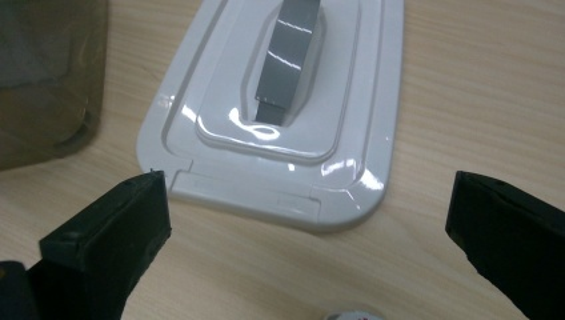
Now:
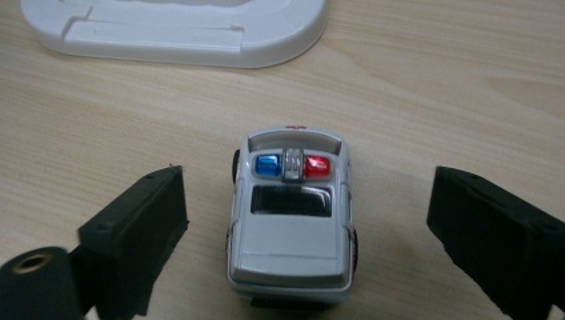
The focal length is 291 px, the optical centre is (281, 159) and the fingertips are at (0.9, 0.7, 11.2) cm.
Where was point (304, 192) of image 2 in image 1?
out of view
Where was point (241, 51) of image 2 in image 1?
[318, 223]
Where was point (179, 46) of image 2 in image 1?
[265, 210]
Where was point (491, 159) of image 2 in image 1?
out of view
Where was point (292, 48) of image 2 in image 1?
[358, 221]
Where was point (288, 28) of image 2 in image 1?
[355, 208]
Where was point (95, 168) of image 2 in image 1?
[197, 316]
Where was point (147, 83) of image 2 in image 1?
[235, 234]
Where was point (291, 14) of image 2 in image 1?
[357, 193]
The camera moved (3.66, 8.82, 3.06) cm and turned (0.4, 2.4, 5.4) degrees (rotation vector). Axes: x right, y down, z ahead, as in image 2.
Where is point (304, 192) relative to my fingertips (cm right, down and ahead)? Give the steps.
In image 1: out of view, so can't triangulate
Depth by eye ≈ 9.6 cm
Right of the camera = (x - centre x) * depth / focal length = (304 - 281) * 9.6 / 291 = 0.8 cm
Down from the camera = (y - centre y) * depth / focal length = (192 - 159) * 9.6 / 291 = 1.1 cm
Offset = (right, down, depth) - fingertips = (0.8, 1.1, 9.6) - (0.9, 0.7, 11.2) = (-0.1, 0.4, -1.6) cm
Is that point where the fingertips would close? yes
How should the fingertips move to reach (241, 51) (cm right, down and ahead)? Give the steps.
In image 1: (318, 223)
Lens distortion: small
With the camera's turn undone = (318, 223) rotated by (-0.4, -2.4, -5.4) degrees = (312, 222)
Shift in y = 222 - 51 = 171 px
Pixels from centre = 222 - 159 = 63 px
Depth = (focal length * move down - pixels from centre * move ahead) / shift = (291 * 8.82 - 63 * 3.06) / 171 = (2566.62 - 192.78) / 171 = 2373.84 / 171 = 13.9 cm
Right of the camera = (x - centre x) * depth / focal length = (241 - 281) * 13.9 / 291 = -1.9 cm
Down from the camera = (y - centre y) * depth / focal length = (51 - 159) * 13.9 / 291 = -5.2 cm
Offset = (right, down, depth) - fingertips = (-1.9, -5.2, 13.9) - (0.9, 0.7, 11.2) = (-2.8, -5.9, 2.7) cm
Is that point where the fingertips would close? no
